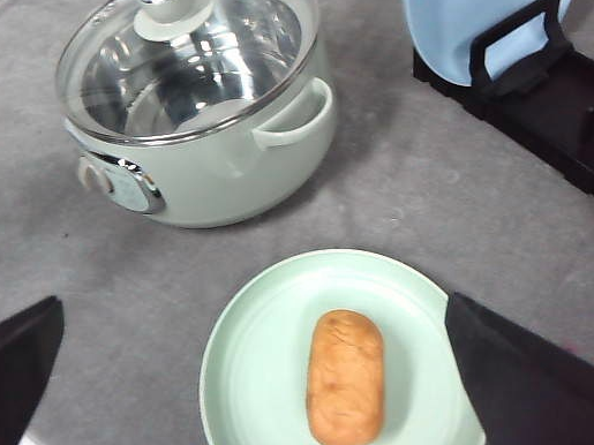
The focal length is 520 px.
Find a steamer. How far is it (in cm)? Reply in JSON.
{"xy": [192, 96], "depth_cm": 57.7}
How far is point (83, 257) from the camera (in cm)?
51.5
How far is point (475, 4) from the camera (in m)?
0.498
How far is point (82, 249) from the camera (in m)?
0.521
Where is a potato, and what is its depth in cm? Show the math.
Position in the image: (345, 377)
Opposite edges: (307, 378), (385, 380)
Apparent size = √((385 - 307)² + (380 - 378)²) = 78 px
True size ≈ 5.0 cm
Distance from the camera = focal length · true size / apparent size = 520 · 5.0 / 78 = 33.3 cm
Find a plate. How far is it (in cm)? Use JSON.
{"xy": [256, 372], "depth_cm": 39.7}
